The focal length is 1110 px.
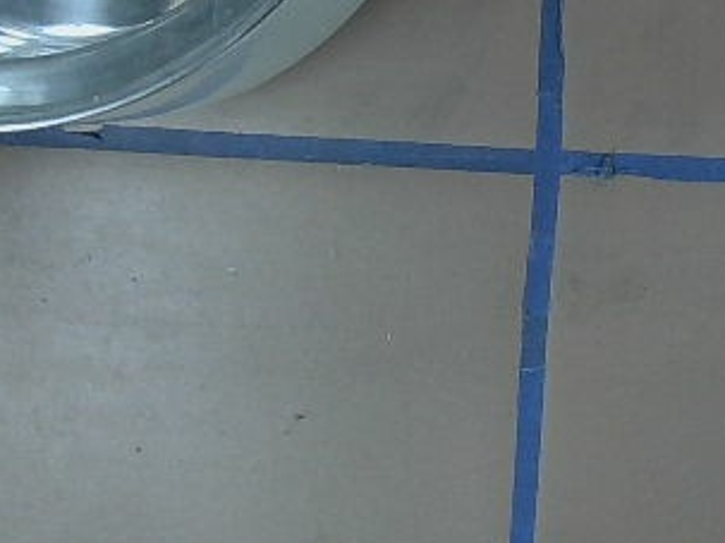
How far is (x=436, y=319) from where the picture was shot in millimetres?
444

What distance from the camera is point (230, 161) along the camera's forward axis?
0.44 meters

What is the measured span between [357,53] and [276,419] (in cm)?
15.0

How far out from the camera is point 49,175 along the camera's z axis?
450mm

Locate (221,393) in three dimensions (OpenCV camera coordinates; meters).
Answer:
(-0.056, 0.048, 0.460)

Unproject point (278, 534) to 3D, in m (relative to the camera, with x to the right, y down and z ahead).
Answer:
(-0.033, 0.107, 0.470)

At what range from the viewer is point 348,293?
0.45m

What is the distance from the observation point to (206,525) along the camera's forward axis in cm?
47.3

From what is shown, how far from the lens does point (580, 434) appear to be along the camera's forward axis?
0.45m

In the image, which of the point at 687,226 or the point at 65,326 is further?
the point at 65,326

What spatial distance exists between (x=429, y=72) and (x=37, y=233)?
0.547 ft

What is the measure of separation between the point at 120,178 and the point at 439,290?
0.432 feet

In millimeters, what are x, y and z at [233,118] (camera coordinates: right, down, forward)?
(-50, -59, 437)

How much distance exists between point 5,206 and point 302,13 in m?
0.18

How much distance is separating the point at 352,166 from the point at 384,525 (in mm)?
148

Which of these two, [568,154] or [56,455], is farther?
[56,455]

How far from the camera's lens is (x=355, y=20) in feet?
1.39

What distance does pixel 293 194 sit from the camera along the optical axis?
1.444 ft

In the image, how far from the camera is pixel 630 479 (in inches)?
17.67

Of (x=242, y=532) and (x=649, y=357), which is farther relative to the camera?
(x=242, y=532)

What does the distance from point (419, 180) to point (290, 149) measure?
51 millimetres
